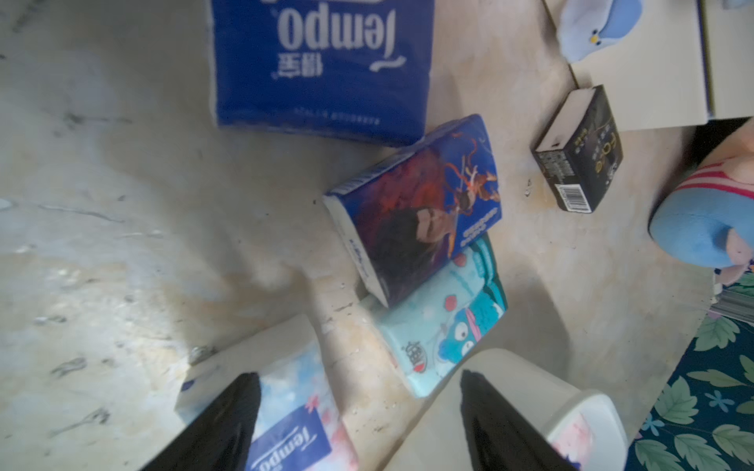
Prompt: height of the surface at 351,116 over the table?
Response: Approx. 1.2 inches.

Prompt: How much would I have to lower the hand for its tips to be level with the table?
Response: Approx. 1.8 inches.

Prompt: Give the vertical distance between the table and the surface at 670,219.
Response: Approx. 0.7 inches.

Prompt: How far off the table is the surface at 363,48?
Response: Approx. 1.2 inches.

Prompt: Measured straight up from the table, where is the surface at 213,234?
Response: Approx. 0.0 inches.

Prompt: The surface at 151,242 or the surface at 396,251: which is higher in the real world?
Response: The surface at 396,251.

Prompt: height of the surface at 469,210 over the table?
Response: Approx. 1.2 inches.

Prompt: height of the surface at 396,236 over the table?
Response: Approx. 1.2 inches.

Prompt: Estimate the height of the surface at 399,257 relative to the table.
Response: Approx. 1.2 inches.

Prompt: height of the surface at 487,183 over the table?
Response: Approx. 1.2 inches.

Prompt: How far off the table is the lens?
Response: Approx. 4.6 inches.

